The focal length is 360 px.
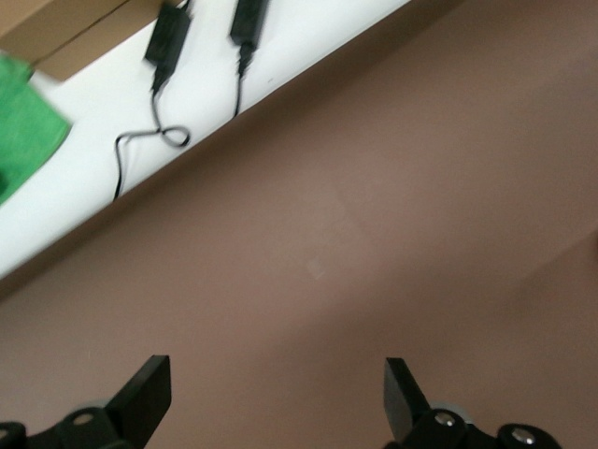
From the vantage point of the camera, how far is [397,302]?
20.94 inches

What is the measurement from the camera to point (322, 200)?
54.9cm

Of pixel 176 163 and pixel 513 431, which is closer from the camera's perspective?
pixel 513 431

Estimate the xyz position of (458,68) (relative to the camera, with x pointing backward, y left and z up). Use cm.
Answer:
(-52.8, -23.0, 23.5)

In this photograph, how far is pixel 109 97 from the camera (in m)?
0.550

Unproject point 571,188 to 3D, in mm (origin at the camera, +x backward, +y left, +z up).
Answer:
(-505, -379, 56)

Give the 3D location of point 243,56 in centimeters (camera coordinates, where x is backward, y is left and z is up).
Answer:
(-50.2, 8.1, 23.9)

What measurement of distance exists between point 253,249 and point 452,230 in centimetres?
29.7

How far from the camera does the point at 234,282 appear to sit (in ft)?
1.847

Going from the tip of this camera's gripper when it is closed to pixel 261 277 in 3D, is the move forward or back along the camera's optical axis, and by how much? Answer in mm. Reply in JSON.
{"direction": "forward", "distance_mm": 394}

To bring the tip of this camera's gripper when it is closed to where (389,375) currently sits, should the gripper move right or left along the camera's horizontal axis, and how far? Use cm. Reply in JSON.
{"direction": "right", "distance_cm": 4.4}

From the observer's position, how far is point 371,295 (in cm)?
53.7

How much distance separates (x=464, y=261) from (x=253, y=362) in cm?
35.0

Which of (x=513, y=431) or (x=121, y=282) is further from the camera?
(x=121, y=282)

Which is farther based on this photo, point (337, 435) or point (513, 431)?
point (337, 435)

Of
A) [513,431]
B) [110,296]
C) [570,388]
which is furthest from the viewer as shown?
[110,296]

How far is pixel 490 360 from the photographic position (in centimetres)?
51.4

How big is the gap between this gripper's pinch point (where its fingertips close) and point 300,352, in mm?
402

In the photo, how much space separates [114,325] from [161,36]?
451 millimetres

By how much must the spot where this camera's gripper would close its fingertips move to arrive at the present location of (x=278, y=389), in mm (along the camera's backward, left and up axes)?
(-384, 25, -182)

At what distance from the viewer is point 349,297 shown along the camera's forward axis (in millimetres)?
541

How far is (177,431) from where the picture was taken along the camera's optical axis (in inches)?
22.39

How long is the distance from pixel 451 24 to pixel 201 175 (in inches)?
17.31

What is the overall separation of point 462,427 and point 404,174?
46.9cm

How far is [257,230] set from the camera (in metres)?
0.559

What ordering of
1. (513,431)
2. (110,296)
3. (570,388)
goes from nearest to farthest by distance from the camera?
(513,431)
(570,388)
(110,296)

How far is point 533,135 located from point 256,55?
1.354ft
